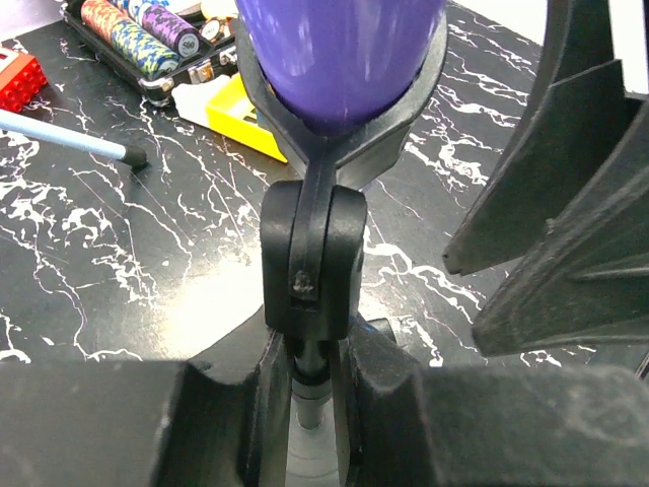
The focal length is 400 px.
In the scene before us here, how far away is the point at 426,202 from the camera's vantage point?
14.87 inches

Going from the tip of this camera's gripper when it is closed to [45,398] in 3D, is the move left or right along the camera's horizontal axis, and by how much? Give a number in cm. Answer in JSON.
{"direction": "left", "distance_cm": 2.0}

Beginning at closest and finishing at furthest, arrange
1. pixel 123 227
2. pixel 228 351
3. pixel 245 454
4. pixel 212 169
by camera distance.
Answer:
pixel 245 454, pixel 228 351, pixel 123 227, pixel 212 169

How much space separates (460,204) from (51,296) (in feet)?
1.20

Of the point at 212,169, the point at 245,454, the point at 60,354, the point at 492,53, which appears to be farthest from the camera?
the point at 492,53

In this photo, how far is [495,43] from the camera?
0.52 meters

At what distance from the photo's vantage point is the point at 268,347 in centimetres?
8.7

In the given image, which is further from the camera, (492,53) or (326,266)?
(492,53)

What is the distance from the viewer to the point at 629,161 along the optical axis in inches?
3.82

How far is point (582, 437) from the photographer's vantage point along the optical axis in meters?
0.03

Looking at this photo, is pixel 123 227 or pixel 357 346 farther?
pixel 123 227

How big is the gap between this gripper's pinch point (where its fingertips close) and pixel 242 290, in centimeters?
18.6

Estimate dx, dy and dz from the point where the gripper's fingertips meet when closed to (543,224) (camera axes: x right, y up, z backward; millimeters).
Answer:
(96, 27, -15)

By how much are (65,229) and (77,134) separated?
0.09m

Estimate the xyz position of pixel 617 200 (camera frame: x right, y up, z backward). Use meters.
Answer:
(0.075, 0.012, -0.098)

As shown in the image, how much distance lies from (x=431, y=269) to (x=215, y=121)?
10.14 inches

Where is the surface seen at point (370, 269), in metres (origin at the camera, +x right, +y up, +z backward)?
(0.046, -0.019, -0.339)

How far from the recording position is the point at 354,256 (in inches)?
2.96

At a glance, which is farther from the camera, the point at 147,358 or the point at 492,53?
the point at 492,53

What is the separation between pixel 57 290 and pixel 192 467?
1.149 feet

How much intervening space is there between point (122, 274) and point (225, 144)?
0.546 feet

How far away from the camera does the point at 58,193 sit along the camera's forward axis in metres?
0.37

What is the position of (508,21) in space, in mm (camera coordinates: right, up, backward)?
(265, 311, -543)

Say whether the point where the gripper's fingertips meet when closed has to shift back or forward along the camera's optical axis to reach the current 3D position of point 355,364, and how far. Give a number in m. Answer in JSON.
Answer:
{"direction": "back", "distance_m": 0.073}

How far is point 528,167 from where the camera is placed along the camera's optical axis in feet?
0.51

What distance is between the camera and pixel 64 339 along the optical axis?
30.0cm

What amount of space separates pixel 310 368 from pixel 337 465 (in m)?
0.18
